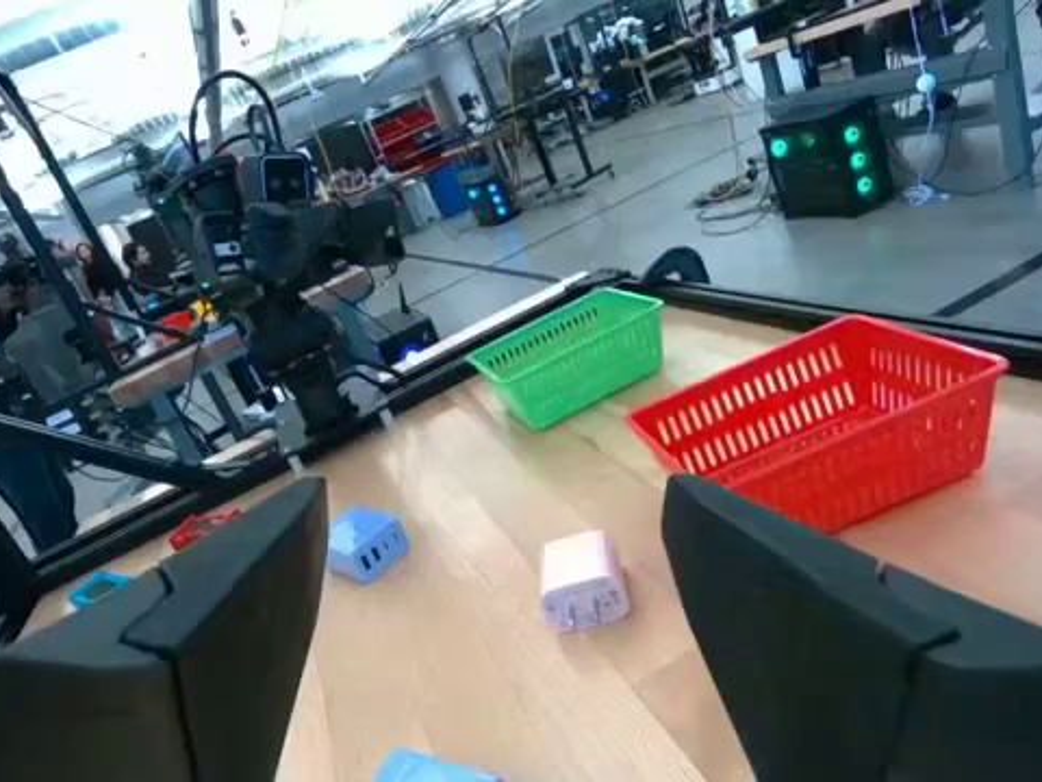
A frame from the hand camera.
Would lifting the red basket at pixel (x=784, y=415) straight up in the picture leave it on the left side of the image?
No

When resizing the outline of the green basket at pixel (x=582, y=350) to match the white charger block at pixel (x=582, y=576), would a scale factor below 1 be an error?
No

